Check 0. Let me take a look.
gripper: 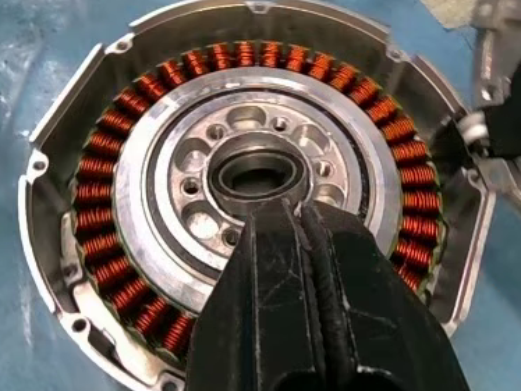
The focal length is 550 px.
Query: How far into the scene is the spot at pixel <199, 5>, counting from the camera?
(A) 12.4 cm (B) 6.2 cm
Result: A
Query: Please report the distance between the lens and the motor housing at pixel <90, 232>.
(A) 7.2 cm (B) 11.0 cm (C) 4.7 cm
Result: B
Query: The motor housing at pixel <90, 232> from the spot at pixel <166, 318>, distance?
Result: 2.3 cm.
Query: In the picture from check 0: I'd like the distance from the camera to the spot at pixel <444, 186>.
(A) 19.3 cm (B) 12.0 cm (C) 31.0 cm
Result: B
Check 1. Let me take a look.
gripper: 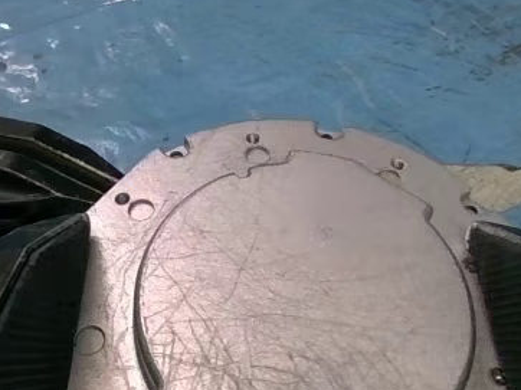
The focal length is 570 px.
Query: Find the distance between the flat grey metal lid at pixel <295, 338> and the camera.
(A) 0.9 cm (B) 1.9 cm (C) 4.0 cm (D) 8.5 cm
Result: D
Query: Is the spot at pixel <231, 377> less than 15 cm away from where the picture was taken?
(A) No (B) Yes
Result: B
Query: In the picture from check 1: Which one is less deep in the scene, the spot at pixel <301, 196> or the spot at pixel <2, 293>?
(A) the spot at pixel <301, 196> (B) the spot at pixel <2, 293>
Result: B
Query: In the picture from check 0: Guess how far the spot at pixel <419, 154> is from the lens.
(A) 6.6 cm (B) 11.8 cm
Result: B
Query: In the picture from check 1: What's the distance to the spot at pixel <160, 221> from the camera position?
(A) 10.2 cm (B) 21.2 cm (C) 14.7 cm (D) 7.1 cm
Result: A
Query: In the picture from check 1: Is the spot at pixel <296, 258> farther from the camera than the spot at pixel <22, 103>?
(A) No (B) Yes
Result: A
